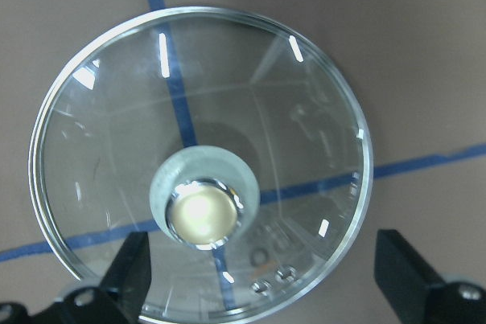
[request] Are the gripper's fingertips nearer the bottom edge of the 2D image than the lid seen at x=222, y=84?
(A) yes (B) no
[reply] (A)
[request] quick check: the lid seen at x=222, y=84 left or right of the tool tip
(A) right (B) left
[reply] (B)
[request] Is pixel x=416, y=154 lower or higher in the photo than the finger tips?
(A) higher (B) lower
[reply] (A)
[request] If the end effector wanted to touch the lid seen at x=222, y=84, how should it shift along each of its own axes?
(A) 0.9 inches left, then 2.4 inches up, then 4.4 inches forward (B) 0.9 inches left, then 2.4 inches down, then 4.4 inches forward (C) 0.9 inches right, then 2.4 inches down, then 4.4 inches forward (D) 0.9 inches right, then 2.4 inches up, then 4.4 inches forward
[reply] (A)
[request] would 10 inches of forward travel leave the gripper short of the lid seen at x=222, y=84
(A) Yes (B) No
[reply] (B)
